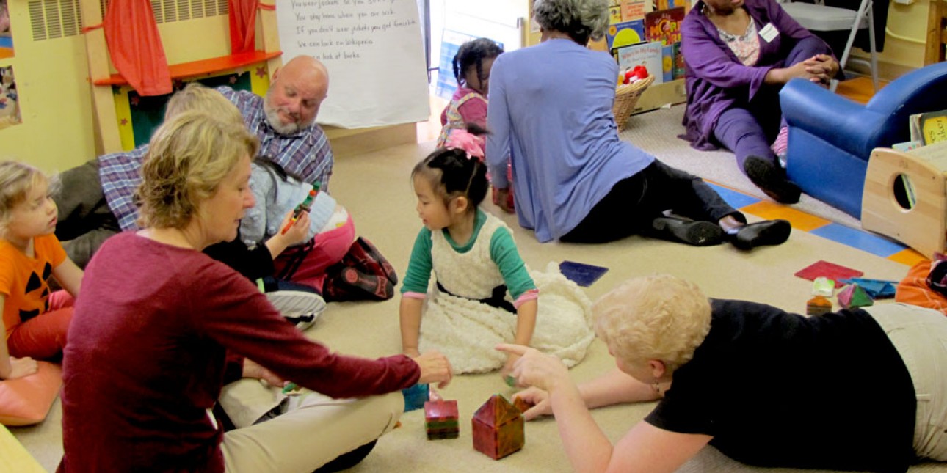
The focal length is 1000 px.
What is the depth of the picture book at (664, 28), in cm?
510.2
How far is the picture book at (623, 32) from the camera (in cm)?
495.7
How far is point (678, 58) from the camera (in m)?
5.215
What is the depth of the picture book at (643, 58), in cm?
501.6
